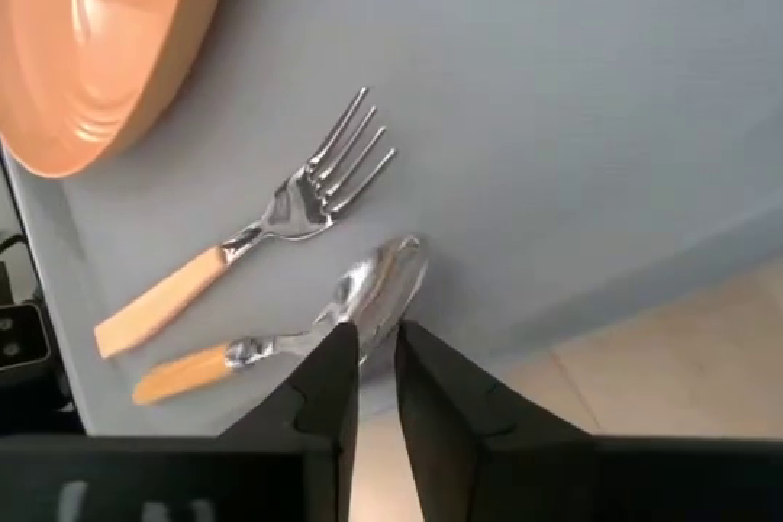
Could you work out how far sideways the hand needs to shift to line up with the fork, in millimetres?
Left: 17 mm

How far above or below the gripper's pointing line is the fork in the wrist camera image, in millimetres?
Up: 20 mm

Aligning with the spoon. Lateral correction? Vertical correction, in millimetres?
Right: 3 mm, up: 3 mm

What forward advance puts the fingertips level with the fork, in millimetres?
~68 mm

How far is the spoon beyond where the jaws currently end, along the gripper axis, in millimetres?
~29 mm

